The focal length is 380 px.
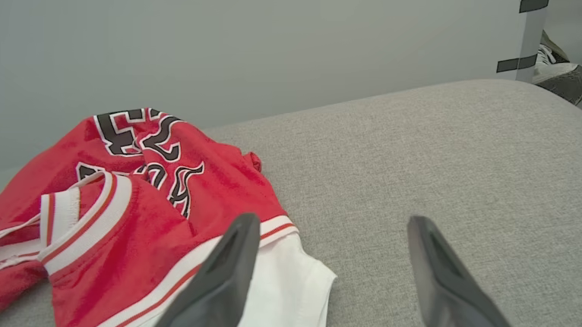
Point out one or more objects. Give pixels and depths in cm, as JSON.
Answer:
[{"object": "garment", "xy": [123, 237], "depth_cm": 26.0}, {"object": "shoe", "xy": [564, 73], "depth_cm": 69.1}]

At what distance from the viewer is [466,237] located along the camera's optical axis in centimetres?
23.8

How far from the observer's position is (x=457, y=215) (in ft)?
0.837

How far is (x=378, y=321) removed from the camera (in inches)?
7.92

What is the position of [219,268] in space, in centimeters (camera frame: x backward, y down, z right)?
(-8.6, 2.4, -1.6)

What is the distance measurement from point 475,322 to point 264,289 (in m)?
0.168

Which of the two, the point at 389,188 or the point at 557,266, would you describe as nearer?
the point at 557,266

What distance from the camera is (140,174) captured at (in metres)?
0.322

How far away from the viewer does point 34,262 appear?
26.2cm

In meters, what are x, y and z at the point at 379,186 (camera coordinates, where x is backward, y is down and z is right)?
(-0.296, 0.019, 0.072)

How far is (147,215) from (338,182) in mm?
149

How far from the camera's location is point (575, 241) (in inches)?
8.73

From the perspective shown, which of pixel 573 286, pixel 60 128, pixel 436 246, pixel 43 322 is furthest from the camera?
pixel 60 128

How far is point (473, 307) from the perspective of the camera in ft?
0.236

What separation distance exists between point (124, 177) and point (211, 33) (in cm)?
36.6

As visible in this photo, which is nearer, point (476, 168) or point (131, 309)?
point (131, 309)

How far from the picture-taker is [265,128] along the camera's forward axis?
1.418 feet

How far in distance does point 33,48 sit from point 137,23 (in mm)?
177
